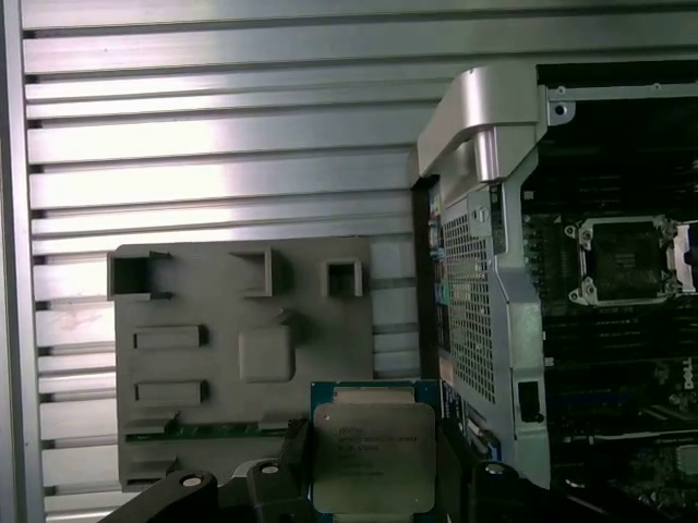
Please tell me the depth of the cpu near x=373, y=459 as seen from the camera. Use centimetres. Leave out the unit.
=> 14.9
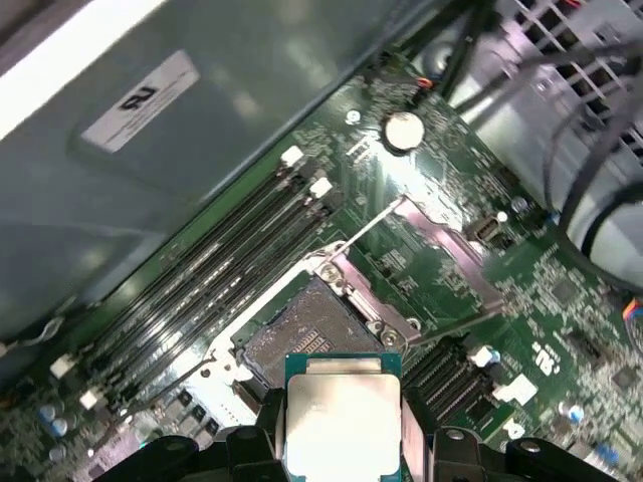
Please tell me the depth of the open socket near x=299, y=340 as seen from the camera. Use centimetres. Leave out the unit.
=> 20.4
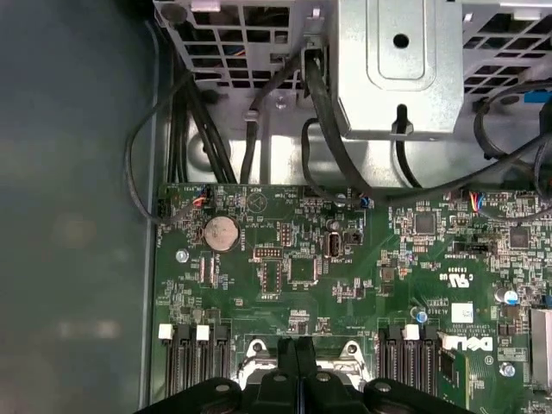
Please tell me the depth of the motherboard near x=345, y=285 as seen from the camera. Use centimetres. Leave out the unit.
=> 20.5
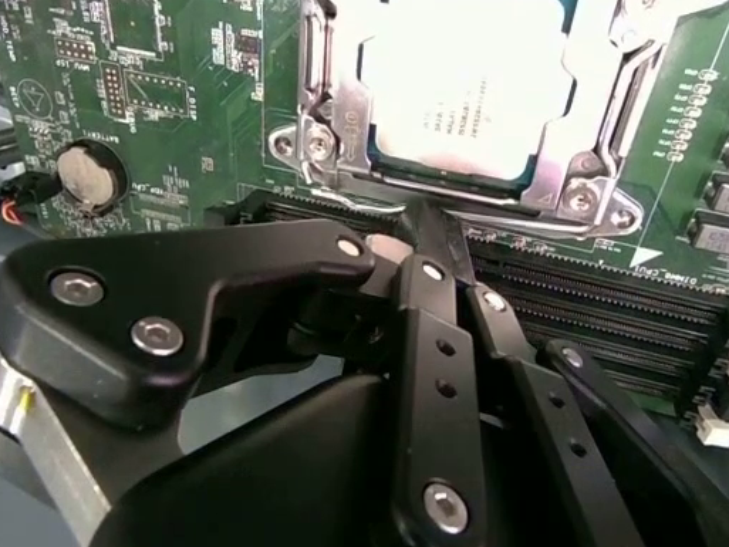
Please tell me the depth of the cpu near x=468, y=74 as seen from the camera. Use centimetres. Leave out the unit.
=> 12.9
